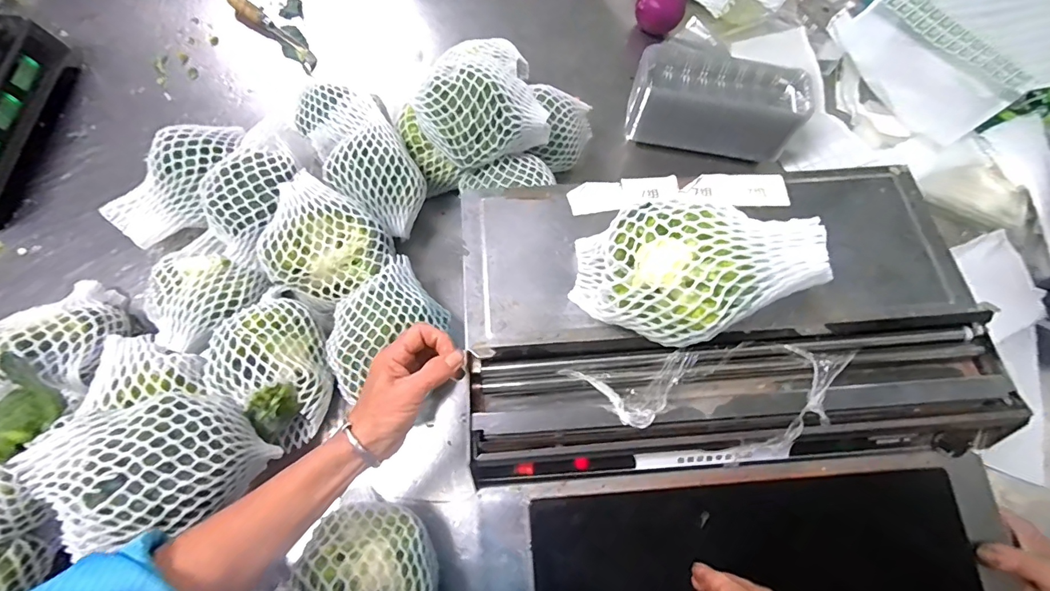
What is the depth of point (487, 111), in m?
0.529
